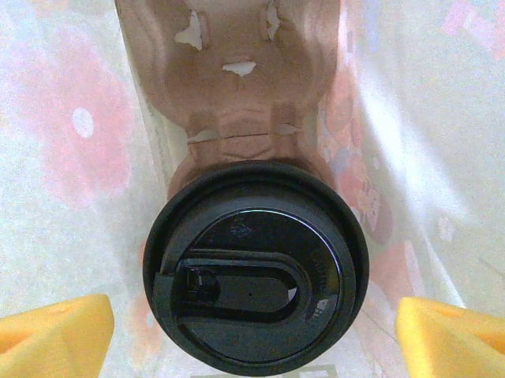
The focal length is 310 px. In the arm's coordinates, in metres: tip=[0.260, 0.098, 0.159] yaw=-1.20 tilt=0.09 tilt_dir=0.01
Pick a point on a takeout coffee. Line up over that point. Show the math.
Takeout coffee: at (254, 268)
Spot straight below the gripper: (252, 271)
Error right in the picture ≈ 0.001 m
Error up in the picture ≈ 0.002 m
Picture right, in the arm's axes = (cos(yaw), sin(yaw)) = (cos(-1.20), sin(-1.20)) = (0.362, -0.932)
Picture up, in the arm's axes = (-sin(yaw), cos(yaw)) = (0.932, 0.362)
Move = error right × picture right + error up × picture up = 0.001 × (0.362, -0.932) + 0.002 × (0.932, 0.362) = (0.002, 0.000) m
Goal = tip + move = (0.260, 0.098) + (0.002, 0.000) = (0.262, 0.098) m
Length of the move = √(0.002² + 0.000²) = 0.002 m
Lined up already (within 0.02 m)? 0.002 < 0.02, so yes
